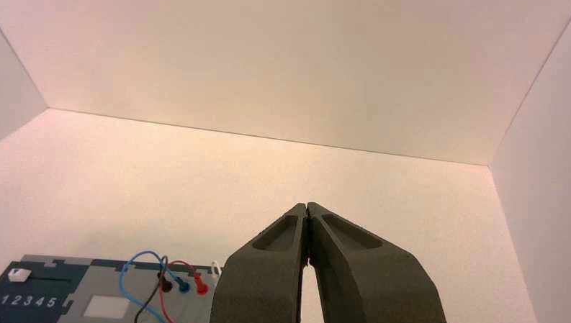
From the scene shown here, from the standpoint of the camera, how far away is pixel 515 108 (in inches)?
21.68

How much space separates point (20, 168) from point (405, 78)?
828mm

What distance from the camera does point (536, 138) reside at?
1.617 ft

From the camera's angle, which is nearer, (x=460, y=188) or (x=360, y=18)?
(x=360, y=18)

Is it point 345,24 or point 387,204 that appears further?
point 387,204

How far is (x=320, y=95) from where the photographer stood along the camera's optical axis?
62.2 centimetres

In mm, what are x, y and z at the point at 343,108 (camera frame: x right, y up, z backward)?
(119, 110, -630)

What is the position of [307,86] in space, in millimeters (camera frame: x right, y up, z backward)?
(44, 151, -618)

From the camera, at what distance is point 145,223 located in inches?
22.17

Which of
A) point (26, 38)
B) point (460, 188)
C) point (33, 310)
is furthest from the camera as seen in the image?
point (26, 38)

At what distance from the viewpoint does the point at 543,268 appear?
0.44m

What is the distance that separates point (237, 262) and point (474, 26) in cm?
56.2

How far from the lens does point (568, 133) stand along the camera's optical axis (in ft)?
1.40

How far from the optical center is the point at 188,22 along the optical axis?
58.7 centimetres

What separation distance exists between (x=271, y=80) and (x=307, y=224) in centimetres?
53.8

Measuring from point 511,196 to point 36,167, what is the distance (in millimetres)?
969

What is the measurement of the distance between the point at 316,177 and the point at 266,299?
0.57m

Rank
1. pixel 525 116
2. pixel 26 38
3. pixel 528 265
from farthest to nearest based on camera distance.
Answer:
pixel 26 38 → pixel 525 116 → pixel 528 265

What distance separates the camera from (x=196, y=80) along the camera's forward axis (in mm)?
671

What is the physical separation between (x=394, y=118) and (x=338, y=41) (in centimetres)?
19.5

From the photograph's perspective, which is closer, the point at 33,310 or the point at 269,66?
the point at 33,310

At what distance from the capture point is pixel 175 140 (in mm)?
729

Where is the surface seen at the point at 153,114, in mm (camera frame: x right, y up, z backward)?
(-328, 119, -766)
